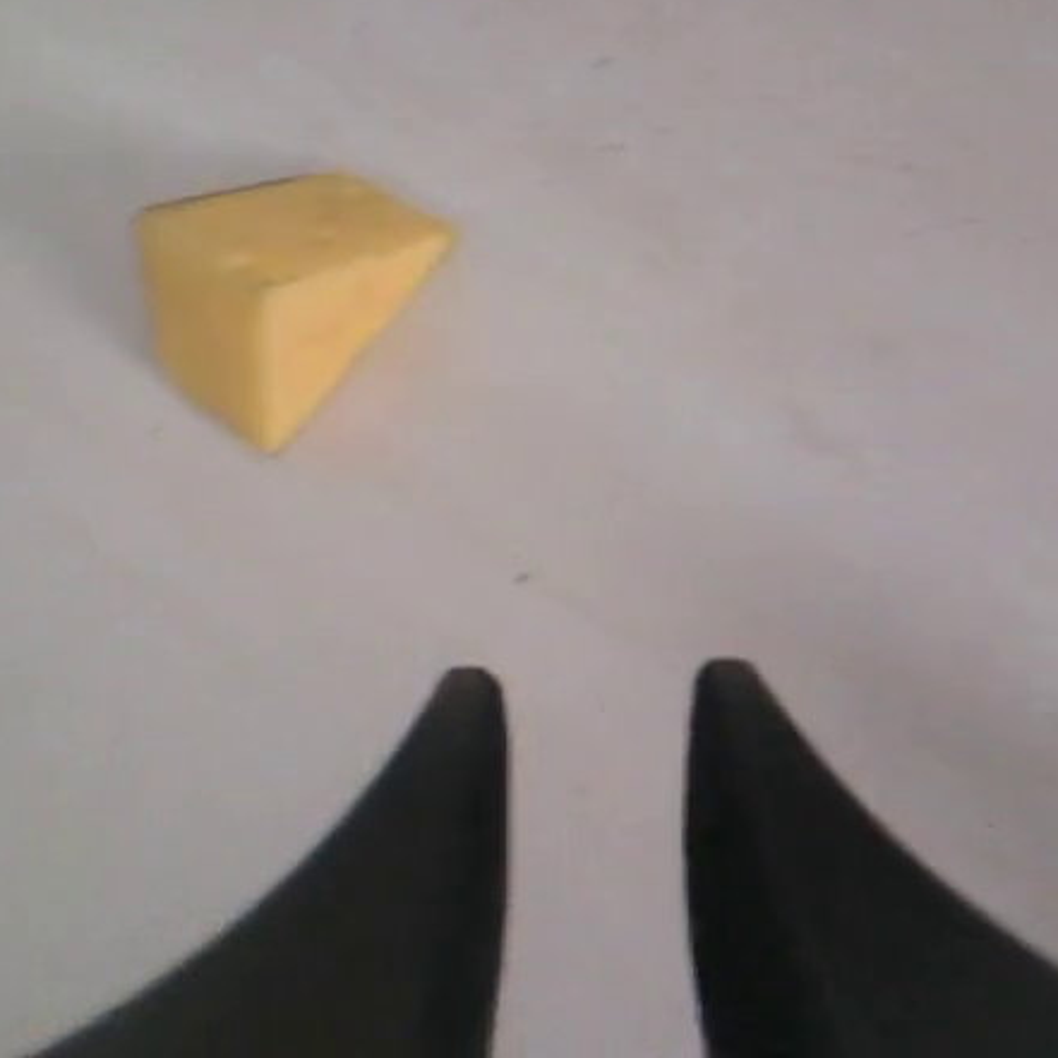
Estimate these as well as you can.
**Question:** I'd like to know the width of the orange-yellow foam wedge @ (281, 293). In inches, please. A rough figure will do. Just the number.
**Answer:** 2

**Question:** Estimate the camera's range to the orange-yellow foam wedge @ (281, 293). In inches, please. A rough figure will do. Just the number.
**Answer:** 9

